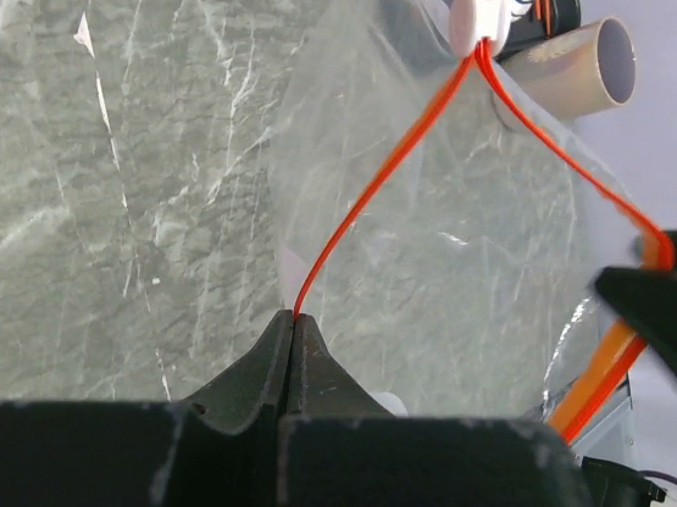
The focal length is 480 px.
How much extra depth does point (493, 209) have over point (167, 143) (cm)?

Something like 22cm.

Need depth of point (356, 294) from the camera. Answer in cm.

It's about 42cm away.

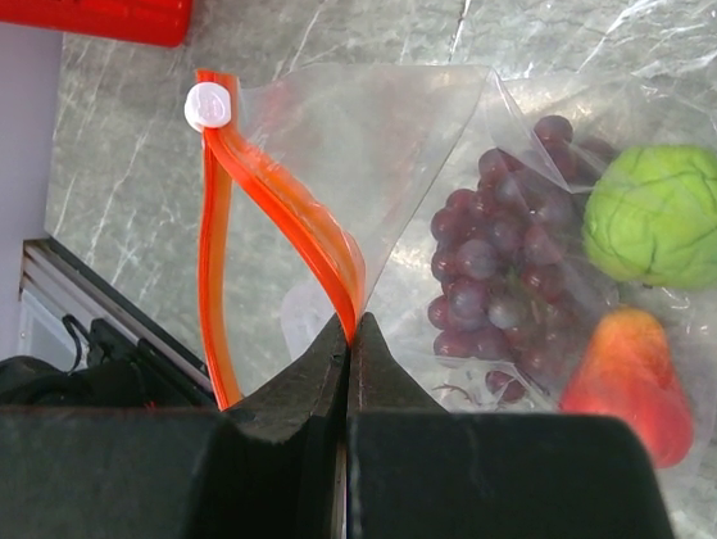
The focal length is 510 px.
How much extra depth does point (371, 236) have over point (584, 263) (cm)?

Something like 10cm.

Need depth of point (312, 300) from the camera. Answer in cm.

It's about 41cm away.

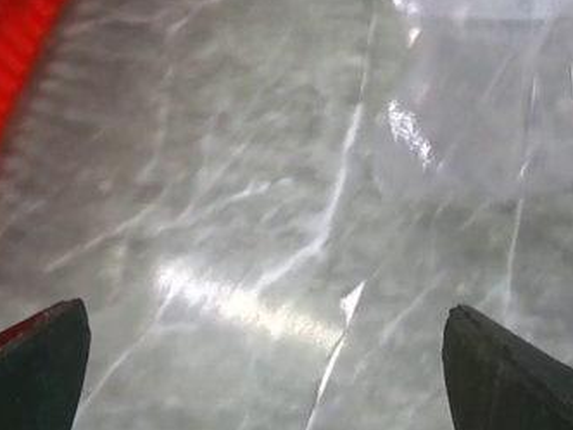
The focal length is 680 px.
Need depth of point (149, 68) from the camera. Answer in cm.

It's about 46cm away.

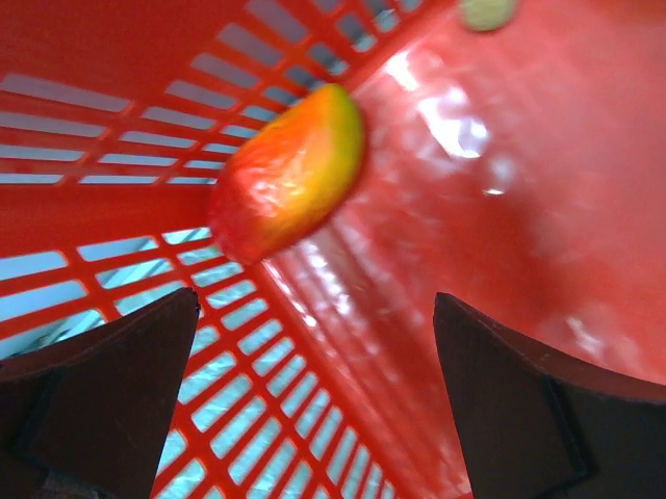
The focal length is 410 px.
Need depth of point (600, 217) from the camera. Answer in cm.

It's about 21cm away.

